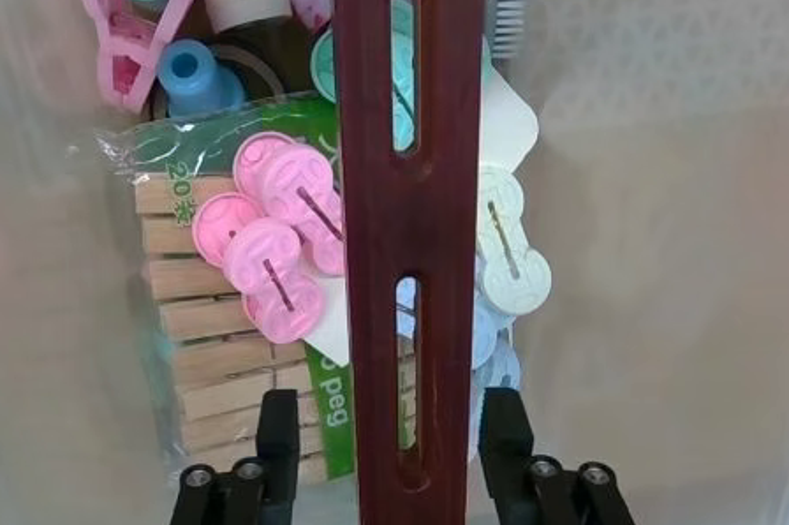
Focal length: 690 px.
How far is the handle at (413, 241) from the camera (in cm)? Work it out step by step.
Real size ≈ 2.1 cm
Endpoints: (346, 241), (474, 241)
Apparent size = 474 - 346 = 128 px
Depth = focal length · real size / apparent size = 690 · 2.1 / 128 = 11.3 cm
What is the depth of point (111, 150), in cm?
22.0
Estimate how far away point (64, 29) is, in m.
0.216
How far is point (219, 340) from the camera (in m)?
0.245
